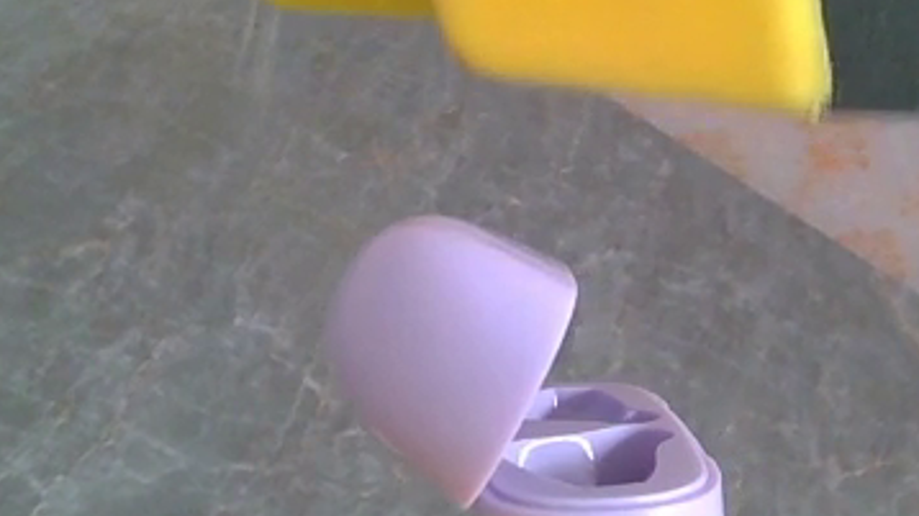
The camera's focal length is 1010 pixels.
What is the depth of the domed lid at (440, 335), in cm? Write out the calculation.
Actual size ≈ 1.8 cm
Opposite edges: (384, 442), (494, 235)
Apparent size = √((494 − 384)² + (442 − 235)²) = 234 px
Depth = focal length × actual size ÷ apparent size = 1010 × 1.8 ÷ 234 = 7.8 cm
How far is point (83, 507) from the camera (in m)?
0.36
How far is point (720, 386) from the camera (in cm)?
54.5
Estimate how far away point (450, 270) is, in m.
0.08
